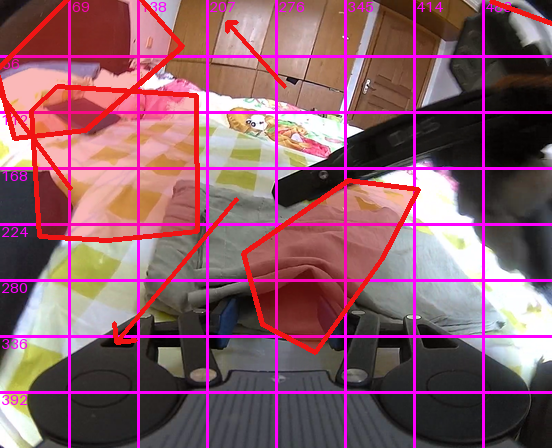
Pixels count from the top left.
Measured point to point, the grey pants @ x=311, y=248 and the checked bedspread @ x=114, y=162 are 12.4 inches apart.
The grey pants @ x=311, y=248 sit 8.3 inches from the camera.
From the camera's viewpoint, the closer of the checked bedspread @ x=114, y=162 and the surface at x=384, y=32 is the checked bedspread @ x=114, y=162.
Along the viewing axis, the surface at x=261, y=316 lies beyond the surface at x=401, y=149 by 2.5 inches.
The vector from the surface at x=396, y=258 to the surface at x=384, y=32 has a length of 122.5 inches.
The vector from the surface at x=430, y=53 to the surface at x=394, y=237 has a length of 132.8 inches.
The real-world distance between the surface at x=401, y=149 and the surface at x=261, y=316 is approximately 5.1 inches.
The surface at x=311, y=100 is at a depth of 81.3 inches.
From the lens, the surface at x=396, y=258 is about 10.0 inches away.
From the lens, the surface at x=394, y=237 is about 11.2 inches away.
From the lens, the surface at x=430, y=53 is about 82.6 inches away.
